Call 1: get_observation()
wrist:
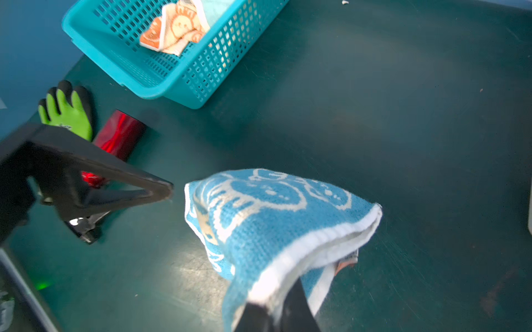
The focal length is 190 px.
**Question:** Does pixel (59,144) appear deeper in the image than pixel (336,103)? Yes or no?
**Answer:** No

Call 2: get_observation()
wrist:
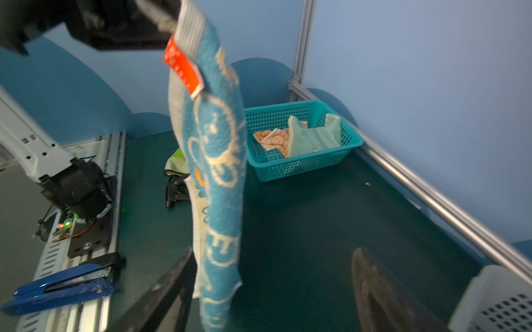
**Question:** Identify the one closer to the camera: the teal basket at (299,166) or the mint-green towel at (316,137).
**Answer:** The teal basket

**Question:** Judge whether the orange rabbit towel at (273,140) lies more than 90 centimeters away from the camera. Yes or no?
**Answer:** No

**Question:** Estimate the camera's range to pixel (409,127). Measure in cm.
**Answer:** Around 49.6 centimeters

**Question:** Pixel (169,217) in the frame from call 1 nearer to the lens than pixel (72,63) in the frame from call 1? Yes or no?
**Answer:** Yes

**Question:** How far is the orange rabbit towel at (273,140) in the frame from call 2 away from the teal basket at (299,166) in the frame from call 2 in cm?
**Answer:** Around 16.6 centimeters

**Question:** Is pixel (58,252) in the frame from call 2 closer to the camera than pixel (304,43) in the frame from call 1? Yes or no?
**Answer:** No

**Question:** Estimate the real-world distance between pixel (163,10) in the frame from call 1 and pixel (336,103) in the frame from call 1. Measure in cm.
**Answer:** Around 36.0 centimeters

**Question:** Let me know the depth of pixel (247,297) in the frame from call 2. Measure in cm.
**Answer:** Around 35.6 centimeters

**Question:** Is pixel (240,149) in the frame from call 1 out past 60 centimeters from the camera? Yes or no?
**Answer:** No

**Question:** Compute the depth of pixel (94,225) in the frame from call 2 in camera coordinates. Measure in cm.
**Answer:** Around 42.2 centimeters

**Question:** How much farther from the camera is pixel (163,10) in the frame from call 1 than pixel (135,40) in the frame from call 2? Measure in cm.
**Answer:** 22.7 centimeters

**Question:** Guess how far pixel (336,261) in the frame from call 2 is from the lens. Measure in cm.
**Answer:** Around 40.8 centimeters

